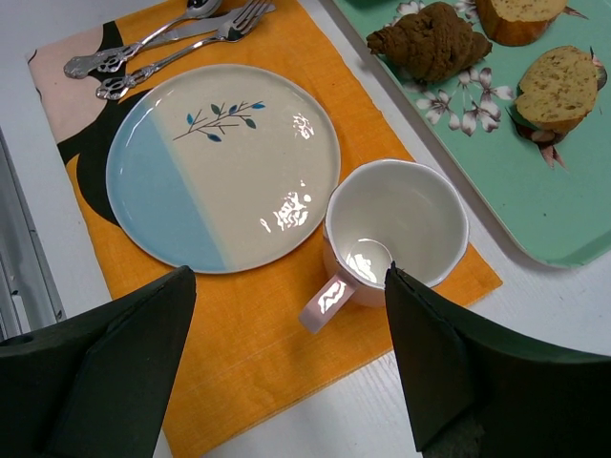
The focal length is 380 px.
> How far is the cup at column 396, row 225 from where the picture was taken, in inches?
Estimated at 10.7 inches.
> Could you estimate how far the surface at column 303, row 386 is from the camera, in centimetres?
I'd say 28.3 centimetres.
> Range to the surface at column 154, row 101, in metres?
Somewhere near 0.354 metres.
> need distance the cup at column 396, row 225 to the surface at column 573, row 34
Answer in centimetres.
They're about 32.8 centimetres apart.
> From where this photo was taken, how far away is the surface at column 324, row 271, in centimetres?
31.0 centimetres or so.
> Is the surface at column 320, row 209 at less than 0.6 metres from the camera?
yes
